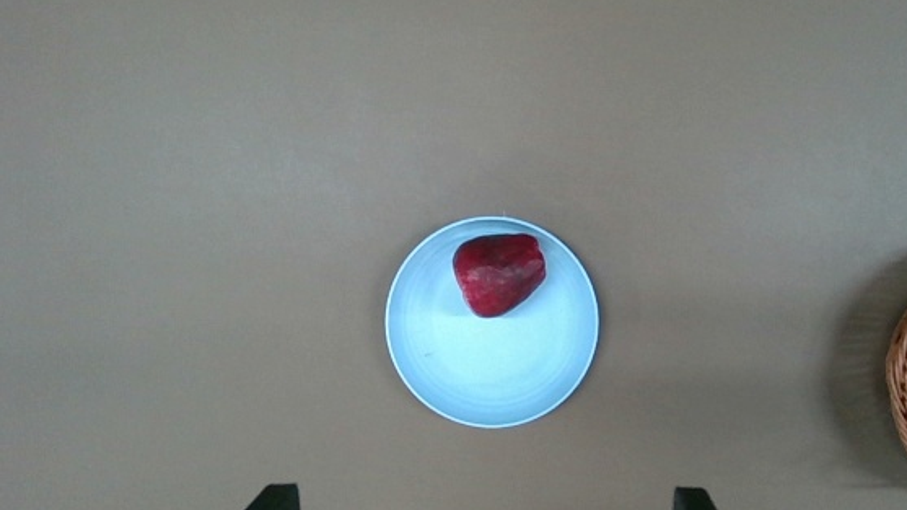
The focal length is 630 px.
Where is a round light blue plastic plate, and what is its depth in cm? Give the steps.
Pixel: (497, 372)
Edges: (386, 322), (598, 322)
Apparent span = 598 - 386 = 212 px
Actual span ≈ 19.8 cm
Distance = focal length · actual span / apparent span = 630 · 19.8 / 212 = 58.8 cm
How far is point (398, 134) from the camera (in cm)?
59.8
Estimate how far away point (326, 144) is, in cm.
59.7
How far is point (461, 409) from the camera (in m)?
0.60
